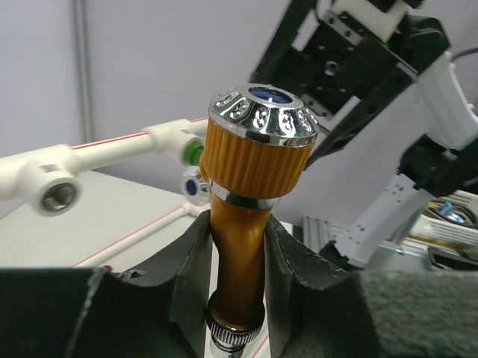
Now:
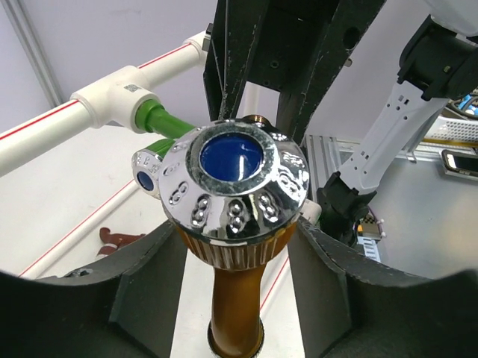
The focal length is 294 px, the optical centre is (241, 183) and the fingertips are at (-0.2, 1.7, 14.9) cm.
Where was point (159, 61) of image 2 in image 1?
[204, 120]
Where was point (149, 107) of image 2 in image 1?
[195, 145]
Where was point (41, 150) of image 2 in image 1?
[112, 160]
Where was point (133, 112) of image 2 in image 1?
[183, 147]
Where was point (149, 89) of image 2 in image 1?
[196, 135]
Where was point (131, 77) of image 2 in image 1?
[185, 126]
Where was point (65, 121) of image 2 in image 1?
[133, 144]
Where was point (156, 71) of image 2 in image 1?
[202, 126]
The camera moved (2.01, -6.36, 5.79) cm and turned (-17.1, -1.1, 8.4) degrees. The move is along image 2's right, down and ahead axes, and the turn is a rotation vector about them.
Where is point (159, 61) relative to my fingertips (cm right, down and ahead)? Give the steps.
Match in image 1: (204, 120)
Lens distortion: small
Corrected for the turn = (204, 120) rotated by (17.1, 1.1, -8.4) degrees = (189, 26)
Parallax in y = 26 - 61 = -35 px
Pixels from centre = 26 - 183 = -157 px
Depth = (focal length × move down - pixels from centre × move ahead) / parallax = (294 × (-6.36) - (-157) × 5.79) / (-35) = (-1869.84 - (-909.03)) / (-35) = -960.81 / (-35) = 27.5 cm
Right of the camera = (x - centre x) × depth / focal length = (159 - 241) × 27.5 / 294 = -7.7 cm
Down from the camera = (y - centre y) × depth / focal length = (61 - 183) × 27.5 / 294 = -11.4 cm
Offset = (right, down, depth) - fingertips = (-7.7, -11.4, 27.5) - (-0.2, 1.7, 14.9) = (-7.5, -13.1, 12.6) cm
Would closing now pinch that exact spot? no
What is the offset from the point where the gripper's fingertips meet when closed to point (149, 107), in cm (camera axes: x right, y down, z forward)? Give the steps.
Match in image 1: (195, 145)
Lens distortion: small
Corrected for the turn = (195, 145) rotated by (17.1, 1.1, -8.4) degrees = (185, 58)
Parallax in y = 58 - 107 = -49 px
Pixels from centre = 58 - 183 = -125 px
Depth = (focal length × move down - pixels from centre × move ahead) / parallax = (294 × (-6.36) - (-125) × 5.79) / (-49) = (-1869.84 - (-723.75)) / (-49) = -1146.09 / (-49) = 23.4 cm
Right of the camera = (x - centre x) × depth / focal length = (149 - 241) × 23.4 / 294 = -7.3 cm
Down from the camera = (y - centre y) × depth / focal length = (107 - 183) × 23.4 / 294 = -6.0 cm
Offset = (right, down, depth) - fingertips = (-7.3, -6.0, 23.4) - (-0.2, 1.7, 14.9) = (-7.1, -7.7, 8.5) cm
Would closing now pinch that exact spot? no
